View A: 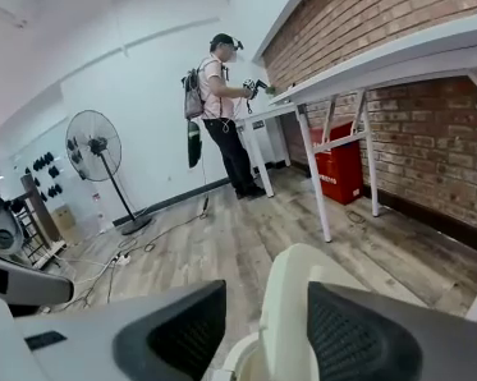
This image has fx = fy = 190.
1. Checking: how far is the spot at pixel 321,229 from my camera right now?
3.4 ft
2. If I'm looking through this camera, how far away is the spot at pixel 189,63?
6.8 ft
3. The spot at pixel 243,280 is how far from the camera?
3.0 ft
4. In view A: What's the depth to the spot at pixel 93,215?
8.1 ft
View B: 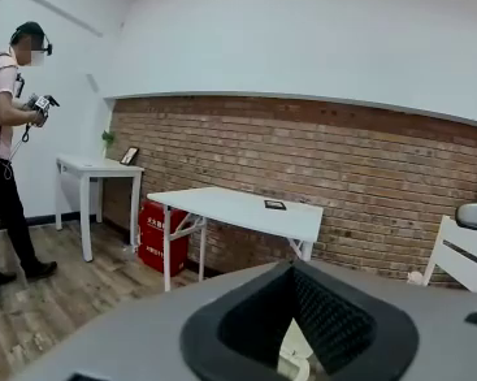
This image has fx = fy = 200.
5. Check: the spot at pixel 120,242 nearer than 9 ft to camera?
Yes
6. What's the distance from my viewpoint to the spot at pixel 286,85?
3.4 ft
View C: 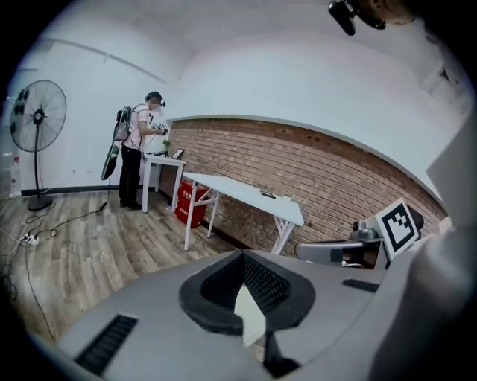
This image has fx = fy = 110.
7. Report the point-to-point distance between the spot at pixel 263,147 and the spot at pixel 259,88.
2.1 ft
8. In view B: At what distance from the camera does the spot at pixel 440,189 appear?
2.6 ft
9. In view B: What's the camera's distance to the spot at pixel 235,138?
4.5 ft
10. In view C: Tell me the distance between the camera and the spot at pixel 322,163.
2.8 ft
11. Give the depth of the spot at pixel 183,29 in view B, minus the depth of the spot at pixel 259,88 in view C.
1.6 ft
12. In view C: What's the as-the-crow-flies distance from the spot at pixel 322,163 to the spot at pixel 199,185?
4.6 ft
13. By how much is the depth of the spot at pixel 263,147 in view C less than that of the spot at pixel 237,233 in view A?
0.9 ft
